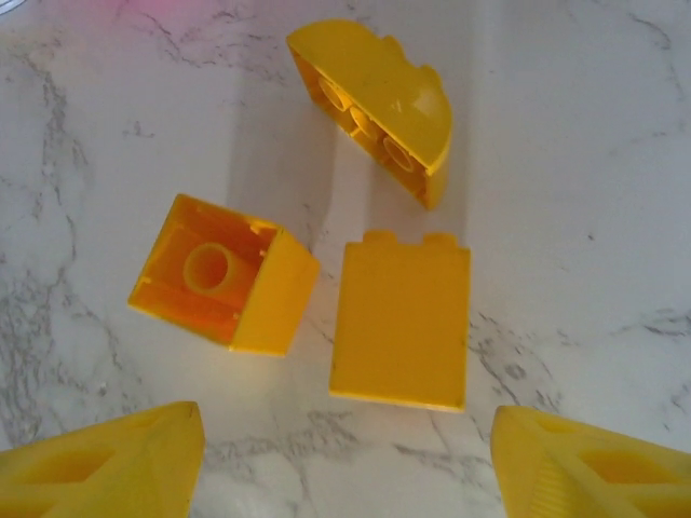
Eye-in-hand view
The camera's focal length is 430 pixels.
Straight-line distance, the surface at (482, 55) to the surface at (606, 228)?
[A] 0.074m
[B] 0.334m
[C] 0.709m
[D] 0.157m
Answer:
A
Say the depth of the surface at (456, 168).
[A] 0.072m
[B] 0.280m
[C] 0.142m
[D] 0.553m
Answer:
C
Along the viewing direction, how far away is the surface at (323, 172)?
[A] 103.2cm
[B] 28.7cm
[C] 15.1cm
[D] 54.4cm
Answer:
C
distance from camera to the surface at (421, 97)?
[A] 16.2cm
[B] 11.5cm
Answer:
B
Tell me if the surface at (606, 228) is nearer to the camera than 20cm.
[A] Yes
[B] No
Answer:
A
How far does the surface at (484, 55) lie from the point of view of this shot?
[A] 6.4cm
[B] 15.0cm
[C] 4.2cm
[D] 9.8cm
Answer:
B
